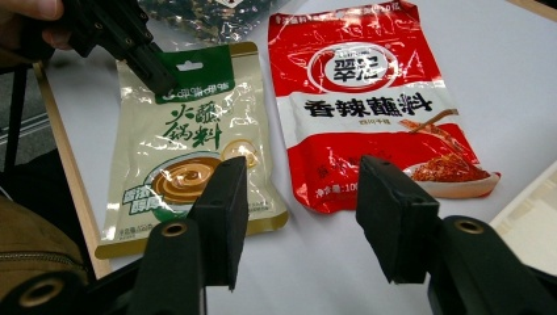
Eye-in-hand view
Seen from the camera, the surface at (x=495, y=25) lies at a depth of 32.7 cm.
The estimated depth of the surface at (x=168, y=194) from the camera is 20.0 cm.
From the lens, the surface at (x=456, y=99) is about 26.2 cm away.
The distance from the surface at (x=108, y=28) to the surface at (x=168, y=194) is 14.3 cm.
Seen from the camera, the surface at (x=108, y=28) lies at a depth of 22.4 cm.
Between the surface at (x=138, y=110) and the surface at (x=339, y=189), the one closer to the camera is the surface at (x=339, y=189).
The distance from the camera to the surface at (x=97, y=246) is 18.5 cm.
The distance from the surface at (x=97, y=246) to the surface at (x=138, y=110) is 12.4 cm.
